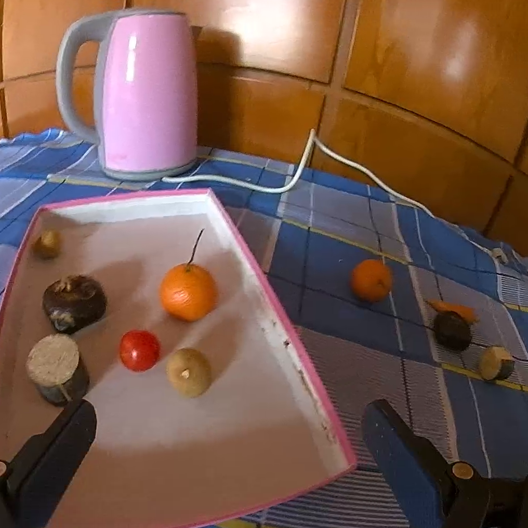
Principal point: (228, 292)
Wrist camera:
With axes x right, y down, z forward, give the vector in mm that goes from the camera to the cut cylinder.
(-96, 35, 159)

